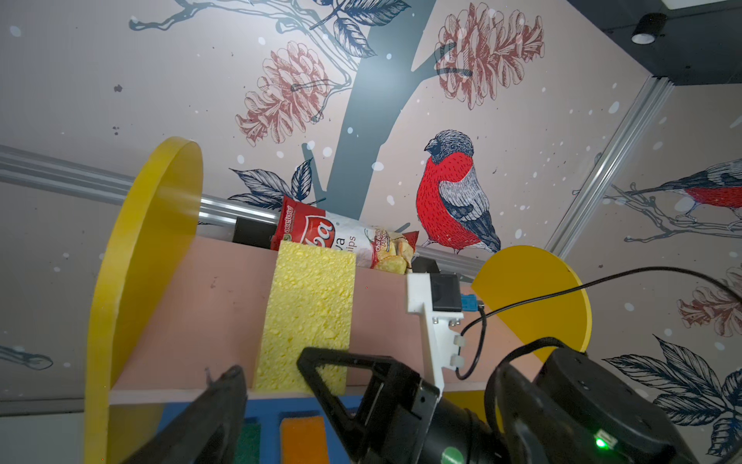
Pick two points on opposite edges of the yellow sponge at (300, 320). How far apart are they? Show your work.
True span: about 7.2 cm
Endpoints: (265, 314), (350, 329)
Span in pixels = sqrt((350 - 265)^2 + (329 - 314)^2) = 86 px
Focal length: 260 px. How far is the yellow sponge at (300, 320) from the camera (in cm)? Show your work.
Distance from the camera = focal length * true span / span in pixels = 260 * 7.2 / 86 = 21.8 cm
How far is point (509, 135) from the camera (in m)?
0.58
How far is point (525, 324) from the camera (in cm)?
42.6
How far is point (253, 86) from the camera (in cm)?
40.3
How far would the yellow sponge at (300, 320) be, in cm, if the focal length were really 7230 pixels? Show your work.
Distance from the camera = focal length * true span / span in pixels = 7230 * 7.2 / 86 = 605.3 cm
